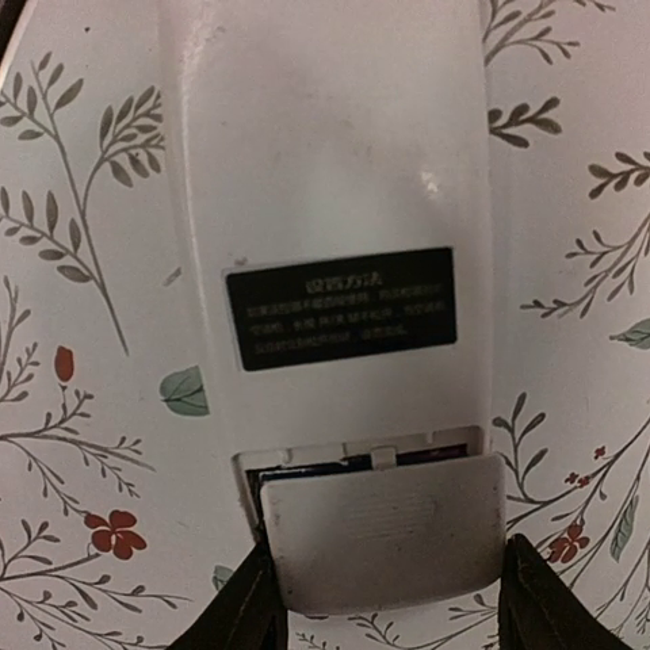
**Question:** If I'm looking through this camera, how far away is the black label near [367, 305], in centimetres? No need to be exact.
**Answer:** 8

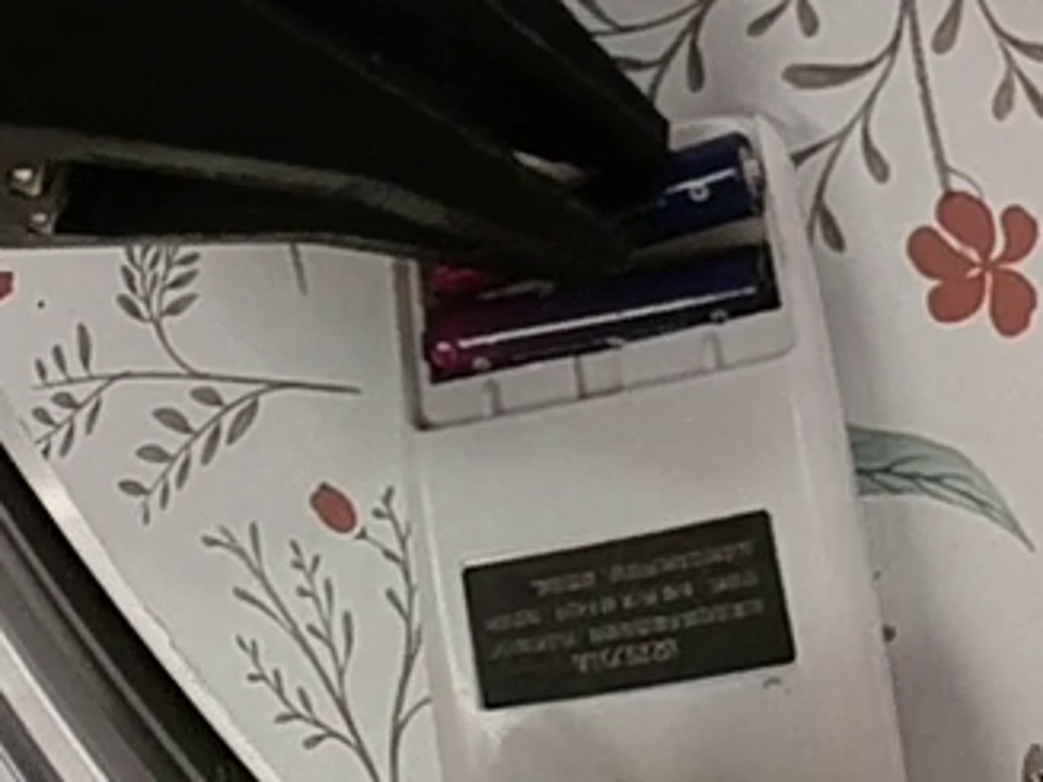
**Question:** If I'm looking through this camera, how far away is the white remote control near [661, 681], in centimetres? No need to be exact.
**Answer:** 11

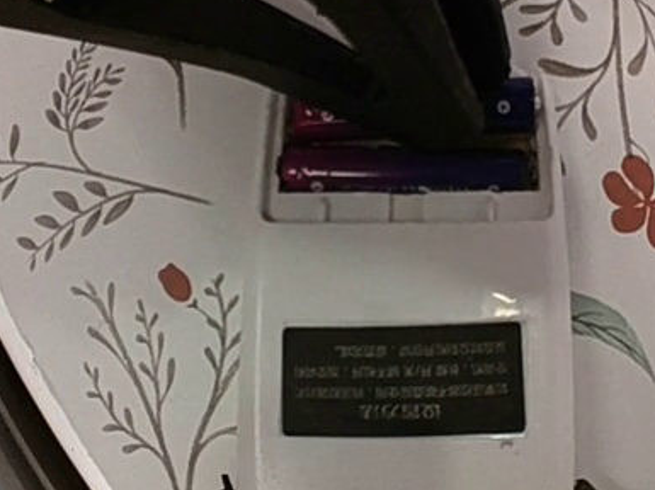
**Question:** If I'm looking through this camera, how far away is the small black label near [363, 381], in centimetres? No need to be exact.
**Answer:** 9

